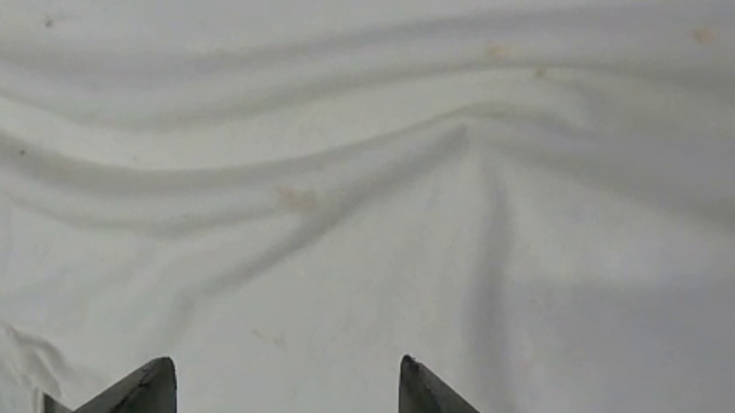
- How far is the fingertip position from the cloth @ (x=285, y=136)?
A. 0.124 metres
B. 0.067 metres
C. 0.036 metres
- A
